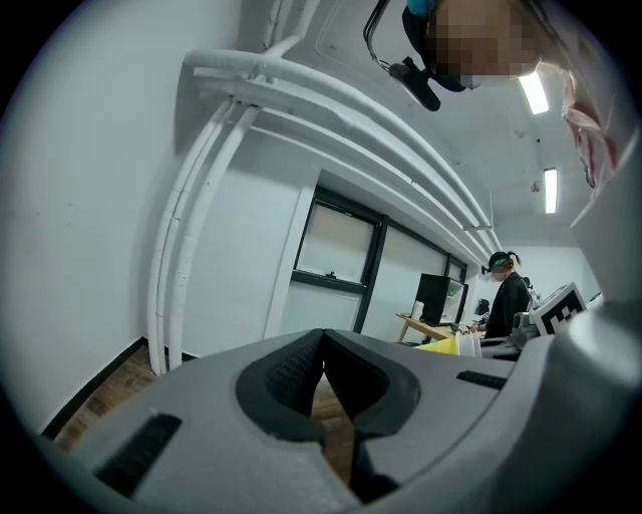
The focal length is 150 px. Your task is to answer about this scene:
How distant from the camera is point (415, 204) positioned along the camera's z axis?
1.493 m

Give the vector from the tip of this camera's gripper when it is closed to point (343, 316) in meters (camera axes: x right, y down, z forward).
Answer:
(0.248, 0.624, 1.472)

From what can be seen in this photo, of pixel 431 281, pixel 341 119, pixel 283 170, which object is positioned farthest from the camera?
pixel 431 281

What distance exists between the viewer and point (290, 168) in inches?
41.27

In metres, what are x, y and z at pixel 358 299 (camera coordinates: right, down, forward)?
(0.430, 0.502, 1.635)

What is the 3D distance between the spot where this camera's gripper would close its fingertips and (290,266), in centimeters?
98.8

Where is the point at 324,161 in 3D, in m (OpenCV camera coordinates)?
(0.036, -0.775, 1.134)

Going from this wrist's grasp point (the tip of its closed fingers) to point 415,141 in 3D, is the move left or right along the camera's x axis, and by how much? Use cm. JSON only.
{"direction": "right", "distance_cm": 63.7}

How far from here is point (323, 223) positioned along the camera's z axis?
1486 mm

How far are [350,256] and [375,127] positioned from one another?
1.189m

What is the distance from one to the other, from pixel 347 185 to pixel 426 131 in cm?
169.9

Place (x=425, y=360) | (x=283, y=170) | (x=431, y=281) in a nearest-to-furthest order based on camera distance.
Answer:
(x=425, y=360) < (x=283, y=170) < (x=431, y=281)

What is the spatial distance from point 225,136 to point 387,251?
1885 millimetres

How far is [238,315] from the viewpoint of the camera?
3.144ft

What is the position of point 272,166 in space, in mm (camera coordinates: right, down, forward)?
(-354, -659, 1004)

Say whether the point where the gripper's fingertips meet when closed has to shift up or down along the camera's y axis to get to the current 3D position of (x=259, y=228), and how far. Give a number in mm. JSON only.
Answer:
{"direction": "up", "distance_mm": 236}

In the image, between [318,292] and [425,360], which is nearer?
[425,360]

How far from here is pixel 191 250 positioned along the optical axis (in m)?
0.683

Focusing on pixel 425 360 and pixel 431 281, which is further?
pixel 431 281

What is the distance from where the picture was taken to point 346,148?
110.2 cm

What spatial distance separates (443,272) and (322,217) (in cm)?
239.7

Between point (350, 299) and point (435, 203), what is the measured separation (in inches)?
58.37

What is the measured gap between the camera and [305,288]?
1432mm

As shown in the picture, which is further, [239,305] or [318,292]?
[318,292]

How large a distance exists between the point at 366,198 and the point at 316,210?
51.1 cm

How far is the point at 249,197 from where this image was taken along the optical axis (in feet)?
3.154

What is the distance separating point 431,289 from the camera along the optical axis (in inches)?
51.86
